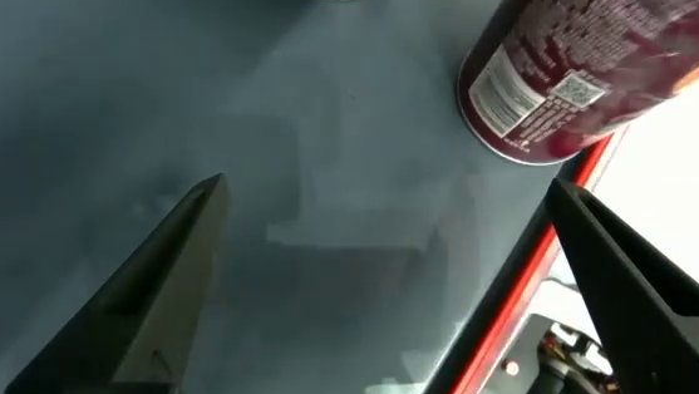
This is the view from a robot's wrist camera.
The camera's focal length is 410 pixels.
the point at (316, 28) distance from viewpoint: 19.0 centimeters
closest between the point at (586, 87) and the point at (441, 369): The point at (586, 87)
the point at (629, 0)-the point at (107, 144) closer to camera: The point at (629, 0)
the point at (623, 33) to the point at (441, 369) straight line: 12.3 centimeters
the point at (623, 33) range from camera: 10.1 centimeters
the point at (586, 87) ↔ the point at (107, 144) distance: 18.1 centimeters
